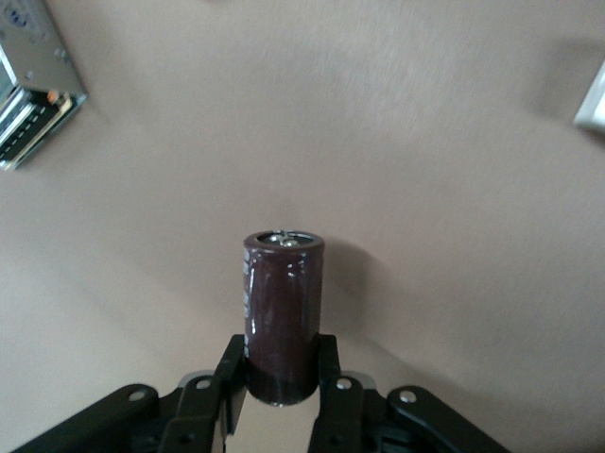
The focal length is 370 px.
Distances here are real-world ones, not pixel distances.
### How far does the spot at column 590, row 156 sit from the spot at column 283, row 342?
12.5 cm

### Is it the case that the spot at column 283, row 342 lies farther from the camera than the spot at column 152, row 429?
yes

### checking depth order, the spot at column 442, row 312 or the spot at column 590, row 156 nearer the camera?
the spot at column 590, row 156

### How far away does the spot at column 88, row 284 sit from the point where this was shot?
24.9 cm

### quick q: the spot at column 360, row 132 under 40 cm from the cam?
yes

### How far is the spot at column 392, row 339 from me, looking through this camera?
16.7 cm

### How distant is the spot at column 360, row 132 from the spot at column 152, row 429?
13.1 cm

